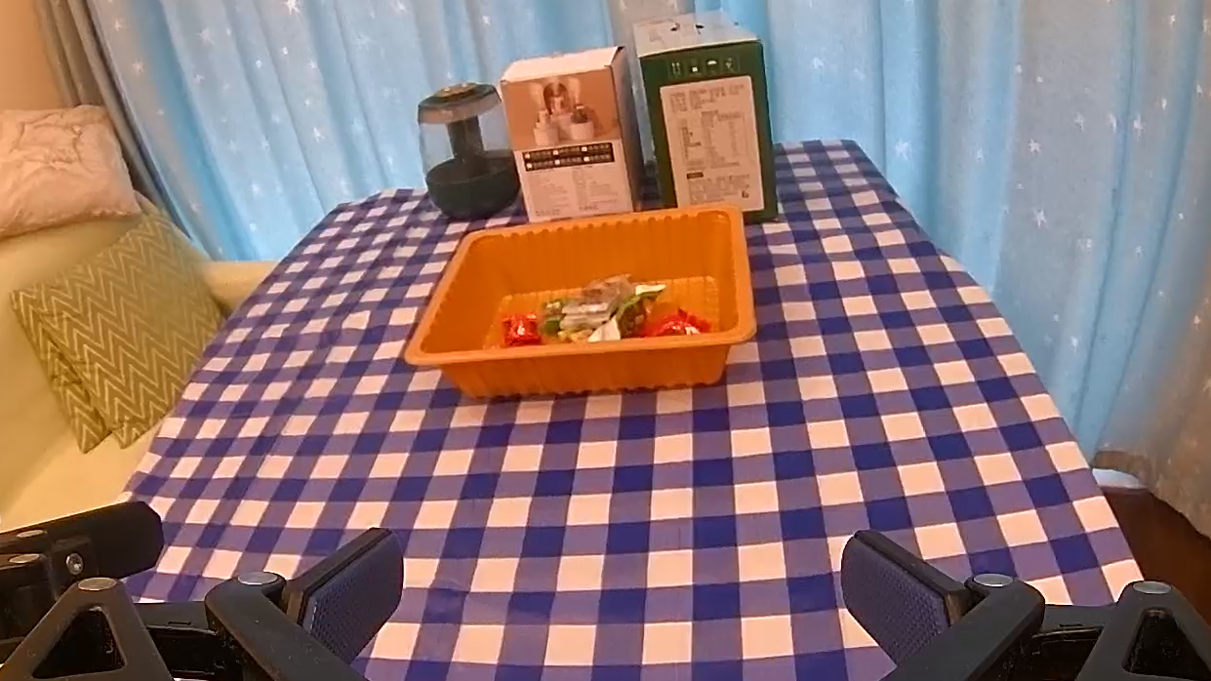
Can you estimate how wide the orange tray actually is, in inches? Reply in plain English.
I'd say 10.9in.

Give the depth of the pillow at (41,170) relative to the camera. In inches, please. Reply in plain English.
It's 46.7in away.

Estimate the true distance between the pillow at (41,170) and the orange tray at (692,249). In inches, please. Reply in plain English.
Around 57.5in.

